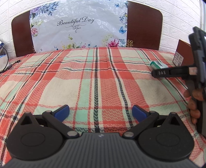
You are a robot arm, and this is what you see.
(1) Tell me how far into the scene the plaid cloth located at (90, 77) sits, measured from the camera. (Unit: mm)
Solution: From the viewpoint of this photo, the plaid cloth located at (90, 77) is 213 mm away.
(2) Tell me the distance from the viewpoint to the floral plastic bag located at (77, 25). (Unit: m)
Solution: From the lens, the floral plastic bag located at (77, 25) is about 0.362 m away.
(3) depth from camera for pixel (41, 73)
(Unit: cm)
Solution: From the lens, pixel (41, 73) is about 23.0 cm away.
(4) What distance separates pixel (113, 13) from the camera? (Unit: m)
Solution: Pixel (113, 13) appears at a camera distance of 0.341 m.
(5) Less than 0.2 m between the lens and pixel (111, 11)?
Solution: no
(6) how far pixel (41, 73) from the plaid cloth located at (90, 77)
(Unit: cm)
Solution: Between pixel (41, 73) and the plaid cloth located at (90, 77), the distance is 14.2 cm.
